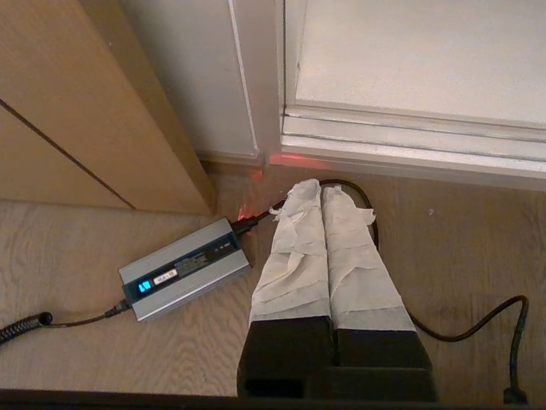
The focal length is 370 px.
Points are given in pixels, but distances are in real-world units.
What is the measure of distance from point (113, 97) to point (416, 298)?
62.4cm

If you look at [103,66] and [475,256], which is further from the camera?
[475,256]

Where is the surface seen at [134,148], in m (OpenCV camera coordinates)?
(-0.182, -0.074, 0.489)

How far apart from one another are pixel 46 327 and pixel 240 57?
2.042 feet

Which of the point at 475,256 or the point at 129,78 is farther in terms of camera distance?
the point at 475,256

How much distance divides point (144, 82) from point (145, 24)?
101mm

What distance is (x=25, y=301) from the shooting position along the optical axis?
2.414 feet

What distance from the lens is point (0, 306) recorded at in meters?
0.735

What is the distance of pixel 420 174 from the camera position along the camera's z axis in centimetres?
78.8

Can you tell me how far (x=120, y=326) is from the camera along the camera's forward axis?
2.346 feet

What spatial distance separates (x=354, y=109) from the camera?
2.536 ft

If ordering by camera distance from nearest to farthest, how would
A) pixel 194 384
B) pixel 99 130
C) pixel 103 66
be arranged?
pixel 103 66
pixel 99 130
pixel 194 384

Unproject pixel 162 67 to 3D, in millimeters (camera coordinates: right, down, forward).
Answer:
(-151, -186, 508)

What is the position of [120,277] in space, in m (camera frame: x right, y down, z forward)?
(-0.306, 0.144, 0.743)

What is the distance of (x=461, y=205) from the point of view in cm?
77.7

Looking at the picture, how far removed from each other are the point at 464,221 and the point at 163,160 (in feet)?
2.002

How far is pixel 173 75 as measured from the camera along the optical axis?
1.720 feet

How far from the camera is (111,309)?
0.686 meters

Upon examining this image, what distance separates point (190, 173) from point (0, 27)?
0.304 metres

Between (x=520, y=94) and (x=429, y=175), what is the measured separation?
0.823 ft

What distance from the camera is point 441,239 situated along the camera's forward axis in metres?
0.755

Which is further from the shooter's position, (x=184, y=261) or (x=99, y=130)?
(x=184, y=261)

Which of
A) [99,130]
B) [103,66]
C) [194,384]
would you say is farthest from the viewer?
[194,384]
